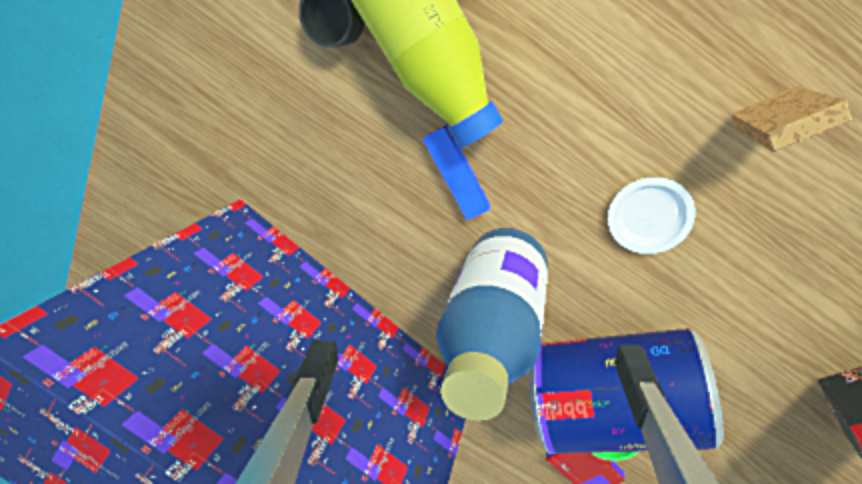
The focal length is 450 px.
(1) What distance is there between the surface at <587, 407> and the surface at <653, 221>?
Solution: about 12.4 cm
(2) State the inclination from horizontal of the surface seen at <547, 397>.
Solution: about 42°
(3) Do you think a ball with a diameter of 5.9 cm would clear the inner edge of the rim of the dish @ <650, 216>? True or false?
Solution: false
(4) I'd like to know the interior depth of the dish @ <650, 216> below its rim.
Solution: about 0.6 cm
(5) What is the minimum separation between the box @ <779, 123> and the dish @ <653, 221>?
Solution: about 4.2 cm
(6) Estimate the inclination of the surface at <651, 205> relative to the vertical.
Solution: about 90°
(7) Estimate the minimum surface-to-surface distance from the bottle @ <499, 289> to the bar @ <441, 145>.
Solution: about 1.6 cm
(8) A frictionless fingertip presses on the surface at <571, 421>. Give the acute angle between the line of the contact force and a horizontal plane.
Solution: about 72°
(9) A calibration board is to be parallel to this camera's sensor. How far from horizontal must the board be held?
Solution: about 30°
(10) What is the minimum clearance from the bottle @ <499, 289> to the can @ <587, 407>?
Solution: about 2.5 cm
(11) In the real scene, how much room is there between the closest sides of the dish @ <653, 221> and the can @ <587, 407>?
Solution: about 5.3 cm
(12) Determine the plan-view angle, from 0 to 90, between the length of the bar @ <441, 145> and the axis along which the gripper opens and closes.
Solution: about 60°
